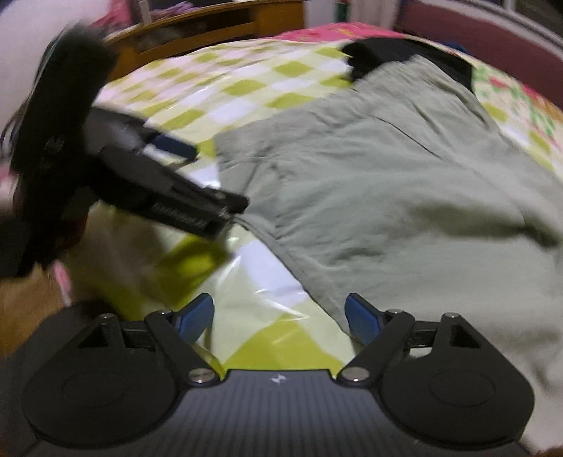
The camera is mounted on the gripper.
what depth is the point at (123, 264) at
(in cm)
Approximately 19 cm.
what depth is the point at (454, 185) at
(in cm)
Approximately 19 cm.
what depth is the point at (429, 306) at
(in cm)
Approximately 15 cm.
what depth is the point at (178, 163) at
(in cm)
Approximately 27 cm.
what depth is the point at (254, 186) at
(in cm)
Approximately 24 cm.
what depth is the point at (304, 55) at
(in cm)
Approximately 48 cm.
